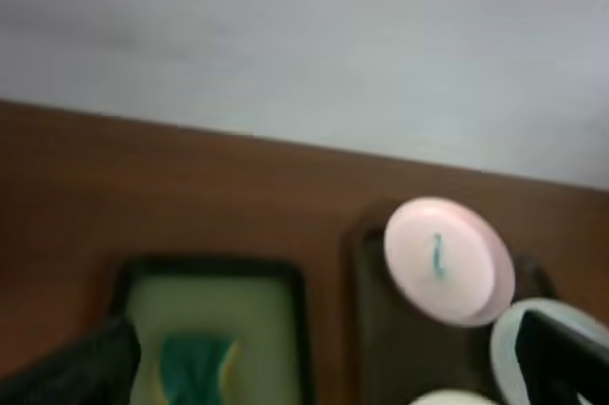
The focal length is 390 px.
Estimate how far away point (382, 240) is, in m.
0.552
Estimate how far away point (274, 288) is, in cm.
44.7
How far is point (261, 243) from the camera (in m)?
0.496
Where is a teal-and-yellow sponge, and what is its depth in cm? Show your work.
Location: (193, 362)
Endpoints: (159, 371), (223, 371)
Apparent size = 223 - 159 = 64 px
Real size ≈ 5.7 cm
Depth = focal length * real size / apparent size = 390 * 5.7 / 64 = 34.7 cm
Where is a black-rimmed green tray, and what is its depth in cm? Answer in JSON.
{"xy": [212, 274], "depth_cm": 43.6}
